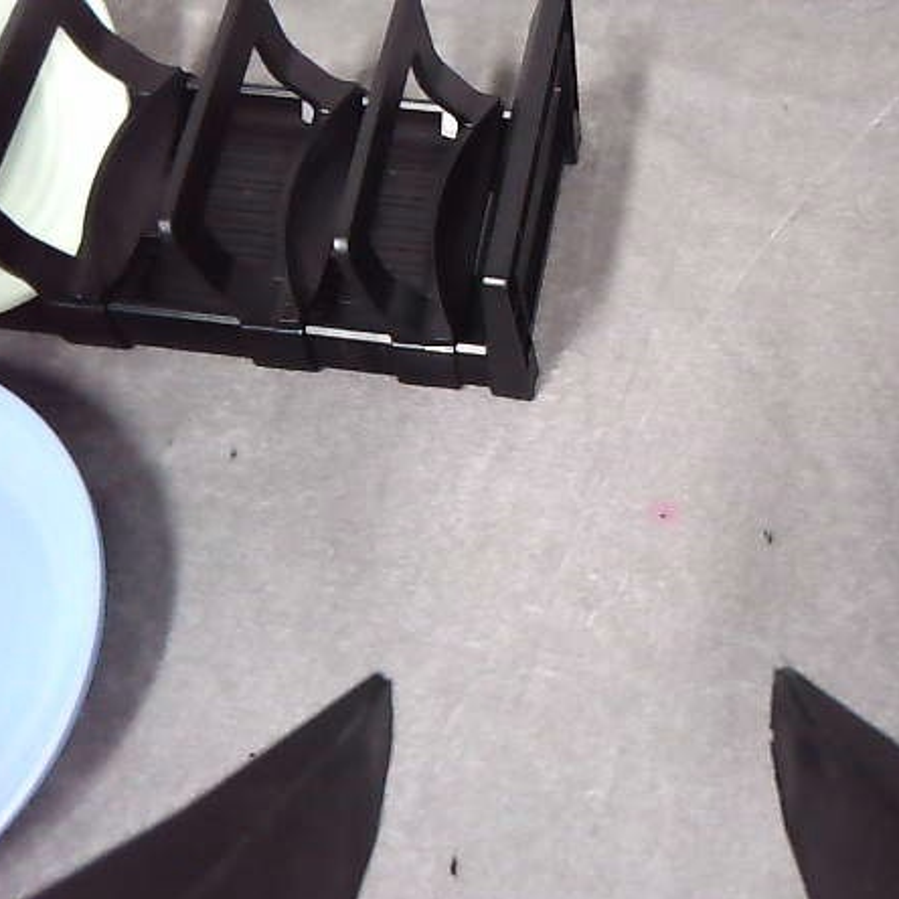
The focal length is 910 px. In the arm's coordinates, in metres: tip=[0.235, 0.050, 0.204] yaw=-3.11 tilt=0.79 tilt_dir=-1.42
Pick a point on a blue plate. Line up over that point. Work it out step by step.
Blue plate: at (9, 582)
Going straight down, the gripper lands at: (640, 807)
Gap right in the picture ≈ -0.215 m
Gap up in the picture ≈ 0.070 m
Picture right, in the arm's axes = (cos(yaw), sin(yaw)) = (cos(-3.11), sin(-3.11)) = (-1.000, -0.032)
Picture up, in the arm's axes = (-sin(yaw), cos(yaw)) = (0.032, -1.000)
Move = gap right × picture right + gap up × picture up = -0.215 × (-1.000, -0.032) + 0.070 × (0.032, -1.000) = (0.217, -0.063) m
Target = tip + move = (0.235, 0.050) + (0.217, -0.063) = (0.452, -0.013) m
Distance to move = √(0.217² + (-0.063)²) = 0.226 m
Lined up to begin with (within 0.02 m)? 0.226 ≥ 0.02, so no
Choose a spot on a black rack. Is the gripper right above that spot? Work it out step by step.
Black rack: at (314, 221)
Going straight down, the gripper lands at: (640, 807)
Gap right in the picture ≈ -0.110 m
Gap up in the picture ≈ 0.190 m
Picture right, in the arm's axes = (cos(yaw), sin(yaw)) = (cos(-3.11), sin(-3.11)) = (-1.000, -0.032)
Picture up, in the arm's axes = (-sin(yaw), cos(yaw)) = (0.032, -1.000)
Move = gap right × picture right + gap up × picture up = -0.110 × (-1.000, -0.032) + 0.190 × (0.032, -1.000) = (0.116, -0.186) m
Target = tip + move = (0.235, 0.050) + (0.116, -0.186) = (0.351, -0.136) m
Distance to move = √(0.116² + (-0.186)²) = 0.219 m
Lined up (within 0.02 m)? 0.219 ≥ 0.02, so no
